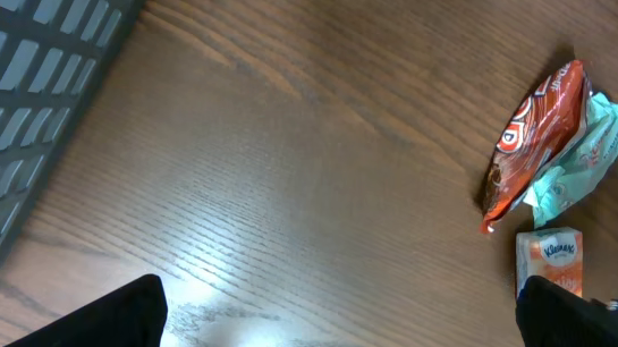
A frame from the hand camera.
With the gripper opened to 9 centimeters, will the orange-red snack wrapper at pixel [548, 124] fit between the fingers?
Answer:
Yes
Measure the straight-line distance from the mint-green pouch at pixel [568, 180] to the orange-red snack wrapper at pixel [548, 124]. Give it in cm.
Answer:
5.0 centimeters
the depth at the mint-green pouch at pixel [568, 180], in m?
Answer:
0.302 meters
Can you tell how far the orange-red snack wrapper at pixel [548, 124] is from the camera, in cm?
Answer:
31.1 centimeters
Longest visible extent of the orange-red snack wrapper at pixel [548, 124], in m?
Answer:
0.122 meters
